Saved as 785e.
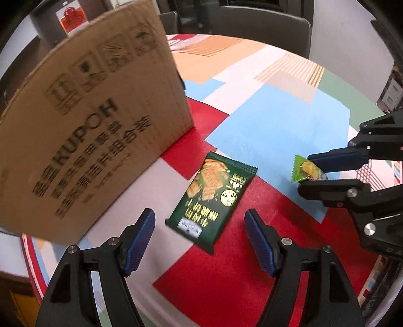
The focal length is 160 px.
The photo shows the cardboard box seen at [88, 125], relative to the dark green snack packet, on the left.
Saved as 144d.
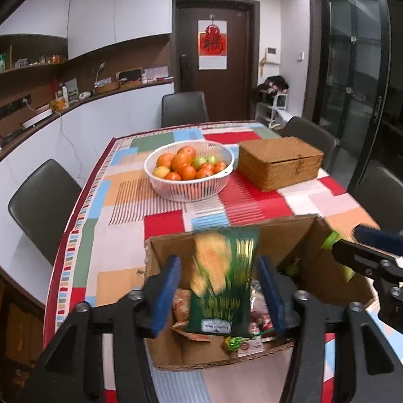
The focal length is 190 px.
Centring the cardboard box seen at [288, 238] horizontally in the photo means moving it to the left.
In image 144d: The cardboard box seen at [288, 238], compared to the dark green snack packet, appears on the right side in the image.
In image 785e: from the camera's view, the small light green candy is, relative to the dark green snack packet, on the right.
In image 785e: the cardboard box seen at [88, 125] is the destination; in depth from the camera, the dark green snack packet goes closer
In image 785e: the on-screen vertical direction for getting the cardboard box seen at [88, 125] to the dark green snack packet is down
